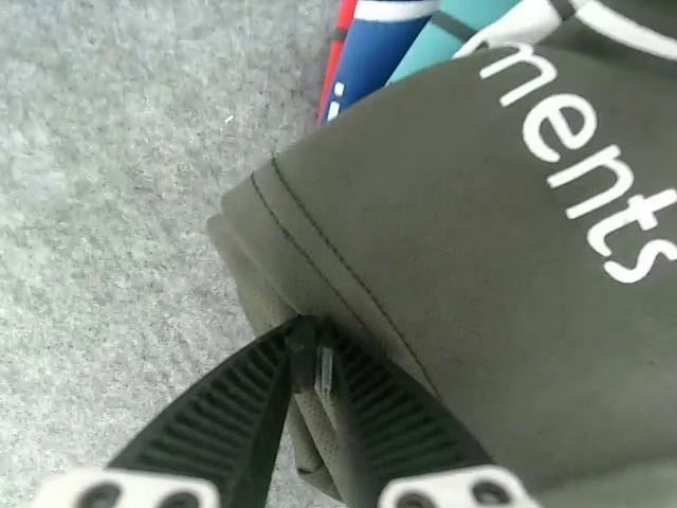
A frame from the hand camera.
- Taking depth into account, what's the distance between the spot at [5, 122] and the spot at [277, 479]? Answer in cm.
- 19.3 centimetres
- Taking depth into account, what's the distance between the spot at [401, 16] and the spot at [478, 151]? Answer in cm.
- 4.1 centimetres
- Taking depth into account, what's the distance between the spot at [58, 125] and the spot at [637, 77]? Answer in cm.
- 17.5 centimetres
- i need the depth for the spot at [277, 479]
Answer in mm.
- 237 millimetres
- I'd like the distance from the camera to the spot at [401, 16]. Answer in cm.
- 12.1 centimetres
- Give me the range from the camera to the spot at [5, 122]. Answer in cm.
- 16.7 centimetres
